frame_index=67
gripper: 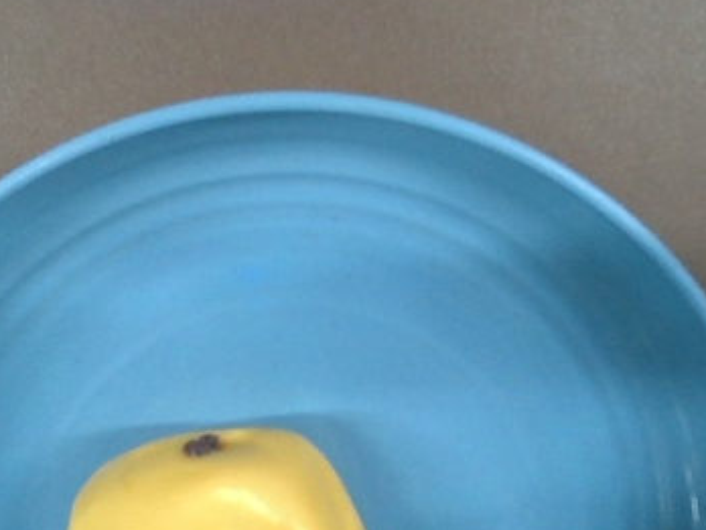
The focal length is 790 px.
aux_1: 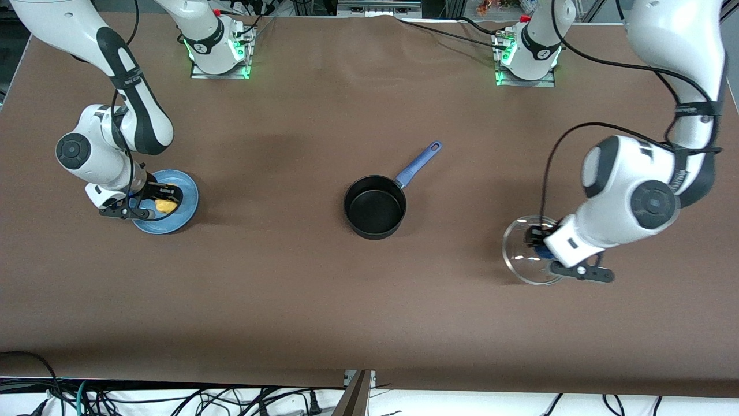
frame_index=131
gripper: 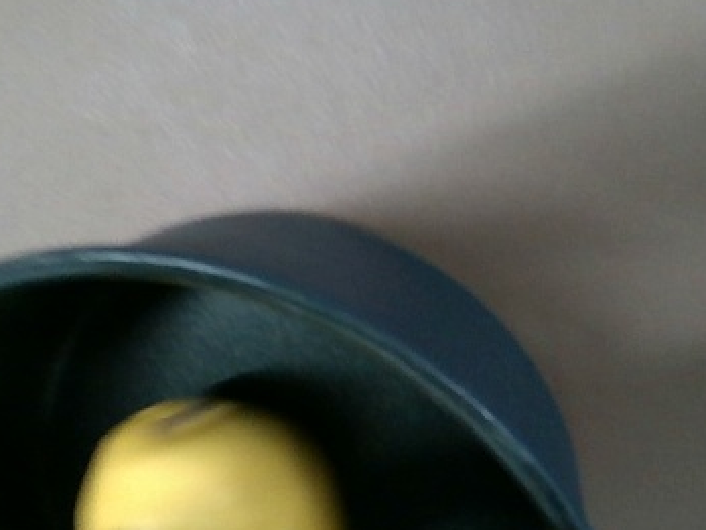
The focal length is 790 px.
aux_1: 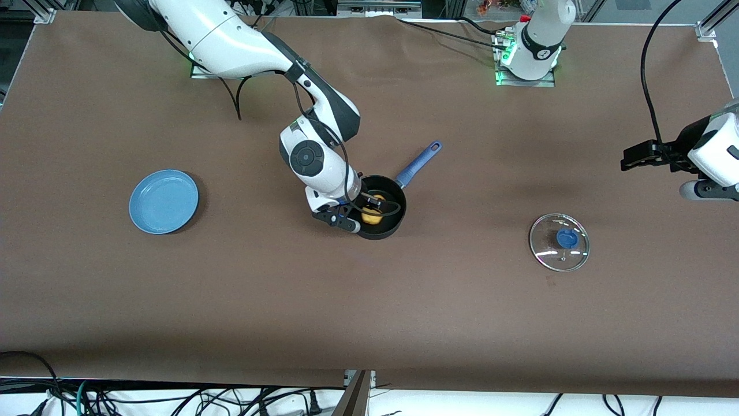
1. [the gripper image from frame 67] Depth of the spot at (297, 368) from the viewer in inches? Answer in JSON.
{"value_in": 6.6}
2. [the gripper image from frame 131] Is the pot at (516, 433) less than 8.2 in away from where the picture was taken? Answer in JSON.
{"value": true}
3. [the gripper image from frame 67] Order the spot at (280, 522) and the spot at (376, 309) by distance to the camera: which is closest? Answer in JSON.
{"value": "spot at (280, 522)"}
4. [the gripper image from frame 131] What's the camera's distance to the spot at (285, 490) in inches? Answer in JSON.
{"value_in": 6.5}
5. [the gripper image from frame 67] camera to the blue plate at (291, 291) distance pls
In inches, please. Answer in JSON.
{"value_in": 6.5}
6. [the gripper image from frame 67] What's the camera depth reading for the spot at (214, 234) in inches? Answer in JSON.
{"value_in": 6.3}
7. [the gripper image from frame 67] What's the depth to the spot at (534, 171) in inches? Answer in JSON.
{"value_in": 6.0}
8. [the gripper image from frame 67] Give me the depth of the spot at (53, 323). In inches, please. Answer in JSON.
{"value_in": 6.3}
